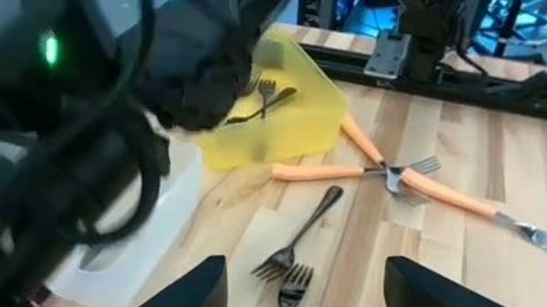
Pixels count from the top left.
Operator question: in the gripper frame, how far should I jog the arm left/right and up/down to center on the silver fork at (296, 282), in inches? 0.7 inches right, 6.5 inches down
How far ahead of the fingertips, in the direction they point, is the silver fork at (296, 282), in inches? 11.0 inches
